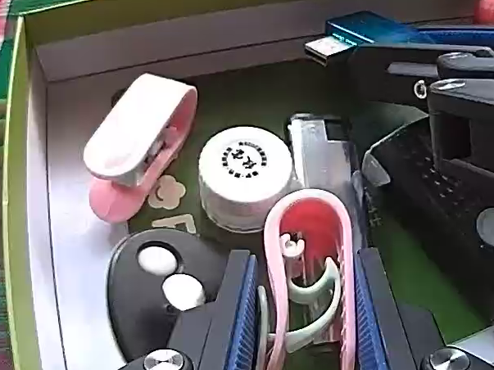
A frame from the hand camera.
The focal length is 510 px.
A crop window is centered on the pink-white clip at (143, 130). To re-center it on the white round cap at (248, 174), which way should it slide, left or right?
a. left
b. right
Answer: b
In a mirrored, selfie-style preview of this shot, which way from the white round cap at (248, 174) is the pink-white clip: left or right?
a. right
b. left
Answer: a
